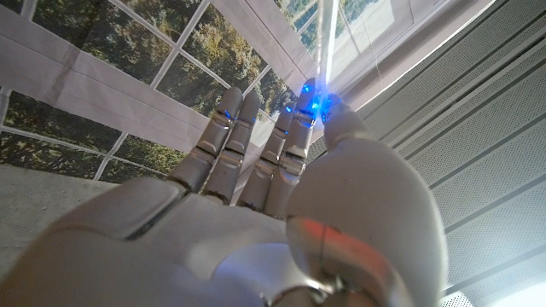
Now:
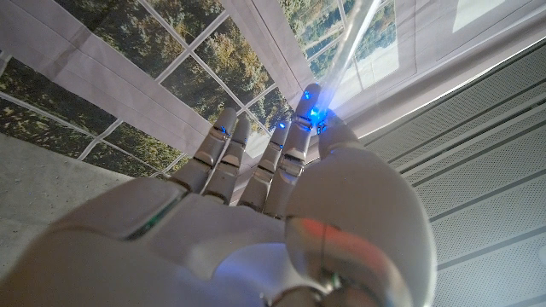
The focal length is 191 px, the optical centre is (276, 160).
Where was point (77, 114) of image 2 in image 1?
[84, 135]
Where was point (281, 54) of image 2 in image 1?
[270, 32]
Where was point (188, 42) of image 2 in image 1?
[175, 39]
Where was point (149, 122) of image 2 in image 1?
[153, 130]
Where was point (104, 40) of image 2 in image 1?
[93, 55]
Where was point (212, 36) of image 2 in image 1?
[197, 28]
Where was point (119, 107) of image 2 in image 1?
[122, 120]
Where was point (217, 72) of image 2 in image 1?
[208, 66]
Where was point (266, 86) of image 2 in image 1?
[260, 70]
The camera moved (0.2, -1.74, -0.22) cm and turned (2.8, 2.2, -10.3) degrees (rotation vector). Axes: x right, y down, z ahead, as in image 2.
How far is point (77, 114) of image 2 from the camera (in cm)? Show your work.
Match in image 1: (84, 135)
Lens distortion: small
Without the rotation = (84, 135) rotated by (-2.8, -2.2, 10.3) degrees = (78, 108)
Parallax in y = 108 - 114 = -6 px, too small to triangulate
Estimated depth ≈ 48.1 cm
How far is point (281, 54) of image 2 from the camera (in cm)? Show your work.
Match in image 1: (270, 32)
Lens distortion: small, but non-square pixels can throw off triangulation
Estimated depth ≈ 48.2 cm
